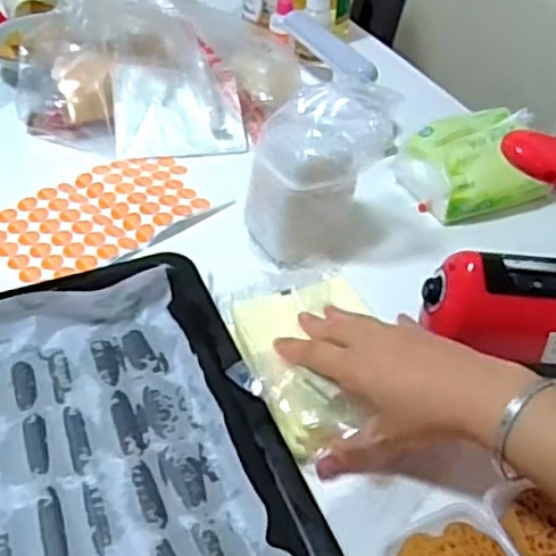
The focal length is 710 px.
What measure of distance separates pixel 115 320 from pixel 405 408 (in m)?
0.245

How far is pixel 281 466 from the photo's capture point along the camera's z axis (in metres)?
0.465

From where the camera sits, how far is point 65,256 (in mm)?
630

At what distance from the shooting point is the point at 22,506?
463 millimetres

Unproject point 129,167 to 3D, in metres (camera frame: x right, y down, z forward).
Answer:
(-0.154, -0.114, 0.724)

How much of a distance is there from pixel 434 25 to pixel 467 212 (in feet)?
1.653

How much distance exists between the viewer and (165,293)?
0.586 meters

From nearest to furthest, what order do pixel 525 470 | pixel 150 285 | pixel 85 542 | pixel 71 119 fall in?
pixel 525 470 → pixel 85 542 → pixel 150 285 → pixel 71 119

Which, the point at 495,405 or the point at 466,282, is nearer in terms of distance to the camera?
the point at 495,405

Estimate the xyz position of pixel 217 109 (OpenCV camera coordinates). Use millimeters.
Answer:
(-65, -182, 758)

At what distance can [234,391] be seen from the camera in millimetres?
509

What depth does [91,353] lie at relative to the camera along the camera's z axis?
0.555 m

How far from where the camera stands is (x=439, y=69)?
42.71 inches

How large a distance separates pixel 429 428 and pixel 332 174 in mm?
217

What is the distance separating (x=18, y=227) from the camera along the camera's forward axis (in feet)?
2.161

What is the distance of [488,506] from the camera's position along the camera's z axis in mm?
456

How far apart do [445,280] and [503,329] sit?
2.14 inches

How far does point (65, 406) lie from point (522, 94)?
0.774 metres

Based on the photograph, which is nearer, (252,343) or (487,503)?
(487,503)

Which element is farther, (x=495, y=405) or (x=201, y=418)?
(x=201, y=418)

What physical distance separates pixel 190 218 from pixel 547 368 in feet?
1.092

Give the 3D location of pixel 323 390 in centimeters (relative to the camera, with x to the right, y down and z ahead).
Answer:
(3.1, 7.7, 50.2)

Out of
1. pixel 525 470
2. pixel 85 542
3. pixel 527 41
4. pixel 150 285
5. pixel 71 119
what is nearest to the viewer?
pixel 525 470
